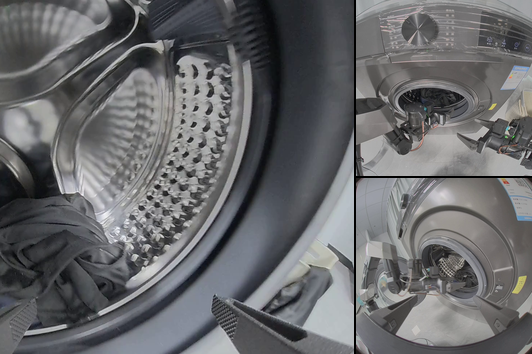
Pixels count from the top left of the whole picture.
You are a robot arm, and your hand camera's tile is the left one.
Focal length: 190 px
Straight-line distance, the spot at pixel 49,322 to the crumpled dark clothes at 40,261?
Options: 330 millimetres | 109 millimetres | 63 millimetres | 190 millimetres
63 millimetres
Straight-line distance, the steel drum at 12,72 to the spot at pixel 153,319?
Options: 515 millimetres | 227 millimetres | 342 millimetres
342 millimetres
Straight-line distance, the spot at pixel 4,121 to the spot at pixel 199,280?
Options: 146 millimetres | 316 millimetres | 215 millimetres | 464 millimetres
316 millimetres
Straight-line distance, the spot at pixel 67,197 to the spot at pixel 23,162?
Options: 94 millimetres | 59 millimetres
94 millimetres
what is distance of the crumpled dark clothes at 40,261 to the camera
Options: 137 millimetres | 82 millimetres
137 millimetres
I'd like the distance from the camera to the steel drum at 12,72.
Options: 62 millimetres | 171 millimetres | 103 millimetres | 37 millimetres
171 millimetres
